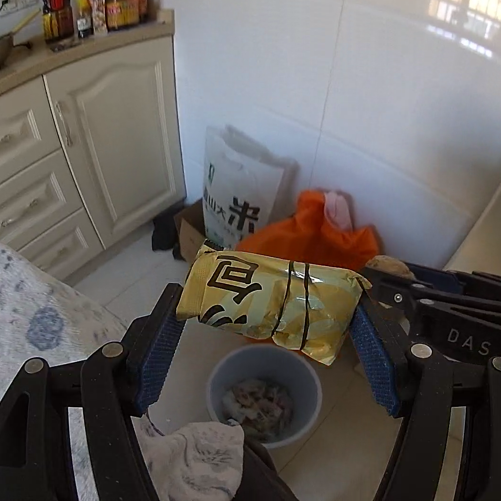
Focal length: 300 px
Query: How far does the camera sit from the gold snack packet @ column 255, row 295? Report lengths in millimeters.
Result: ~105 mm
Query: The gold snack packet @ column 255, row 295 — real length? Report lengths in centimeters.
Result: ~6.4 cm
